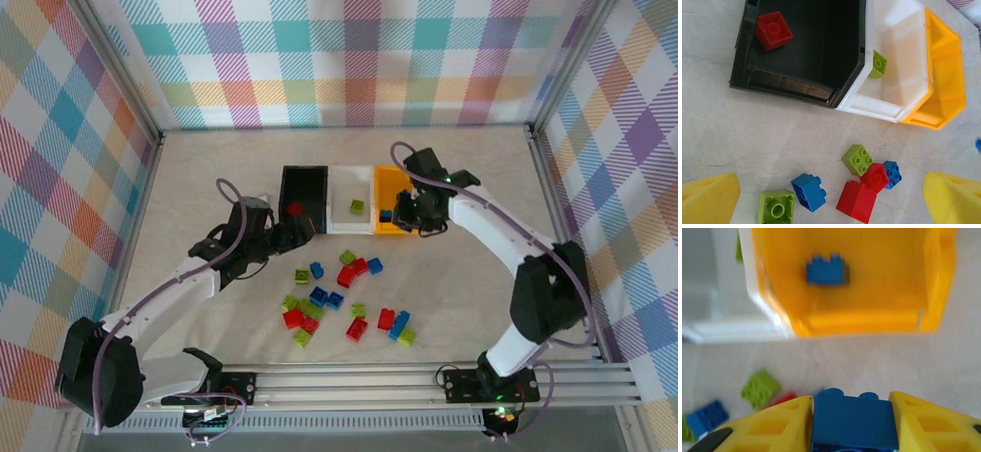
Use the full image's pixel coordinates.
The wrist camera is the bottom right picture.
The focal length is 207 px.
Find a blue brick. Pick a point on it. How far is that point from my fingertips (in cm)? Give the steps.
Where the fingertips would meet: pixel (850, 404), depth: about 9.3 cm
Blue brick: pixel (855, 428), depth: about 7.3 cm
Forward = object depth - fingertip depth = 7.3 - 9.3 = -2.0 cm
Right of the fingertips: about 0.1 cm
Down from the fingertips: about 0.1 cm
Distance = sqrt(forward^2 + right^2 + down^2) = sqrt((-2.0)^2 + 0.1^2 + 0.1^2) = 2.0 cm
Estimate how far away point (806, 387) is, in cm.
23.0
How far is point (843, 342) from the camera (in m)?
0.212
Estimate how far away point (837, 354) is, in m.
0.216
